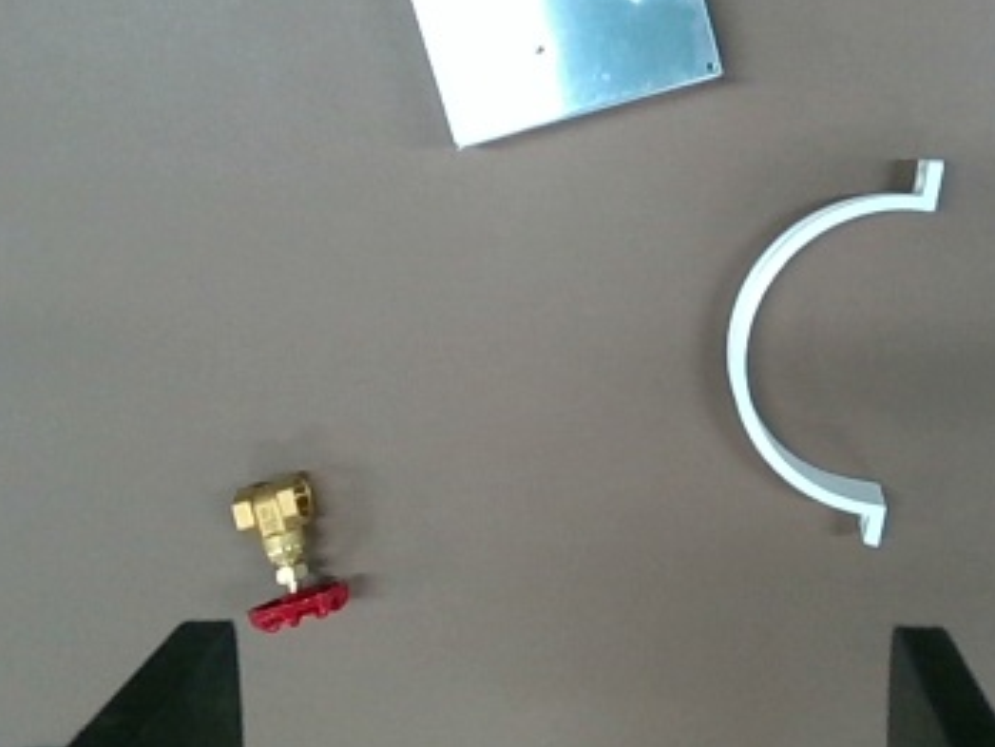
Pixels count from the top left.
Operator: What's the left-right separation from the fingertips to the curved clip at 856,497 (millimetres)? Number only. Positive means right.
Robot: 125
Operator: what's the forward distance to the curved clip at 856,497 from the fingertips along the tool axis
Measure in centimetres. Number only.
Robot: 40.1
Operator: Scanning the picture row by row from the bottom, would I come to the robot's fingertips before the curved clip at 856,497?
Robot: yes
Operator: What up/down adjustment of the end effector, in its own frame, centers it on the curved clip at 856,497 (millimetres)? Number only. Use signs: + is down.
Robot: 92
